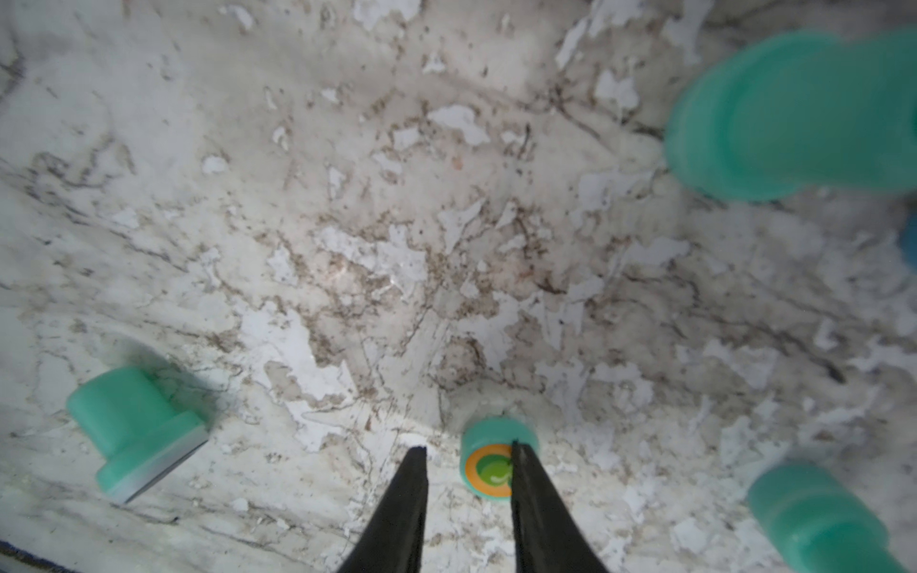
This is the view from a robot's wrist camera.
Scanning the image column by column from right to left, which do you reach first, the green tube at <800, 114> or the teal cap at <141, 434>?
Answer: the green tube
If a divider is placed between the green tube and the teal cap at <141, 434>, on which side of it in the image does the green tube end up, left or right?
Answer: right
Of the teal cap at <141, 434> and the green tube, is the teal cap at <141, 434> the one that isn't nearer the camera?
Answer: yes
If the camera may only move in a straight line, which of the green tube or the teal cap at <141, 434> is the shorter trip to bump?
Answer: the green tube
